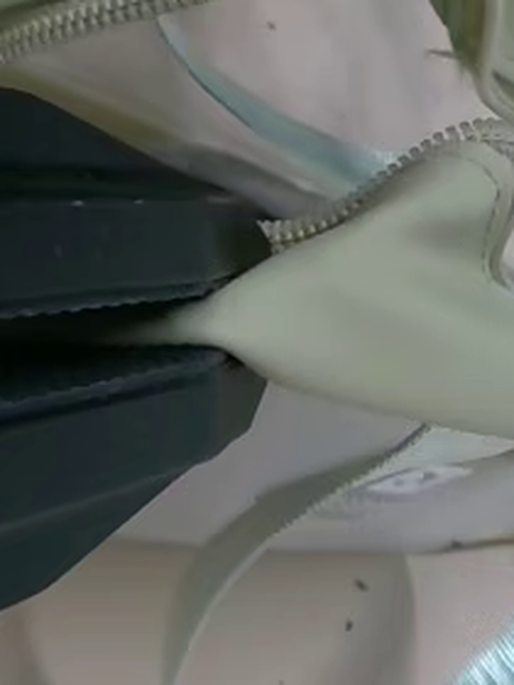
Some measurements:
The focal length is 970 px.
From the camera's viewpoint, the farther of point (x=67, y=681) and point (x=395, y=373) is point (x=67, y=681).
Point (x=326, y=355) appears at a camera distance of 0.089 metres.
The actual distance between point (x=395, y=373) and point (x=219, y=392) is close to 0.023 metres.
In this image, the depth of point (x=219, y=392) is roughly 0.081 metres.
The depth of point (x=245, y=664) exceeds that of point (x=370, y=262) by 0.162 metres.
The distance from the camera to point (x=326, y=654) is 0.276 metres.
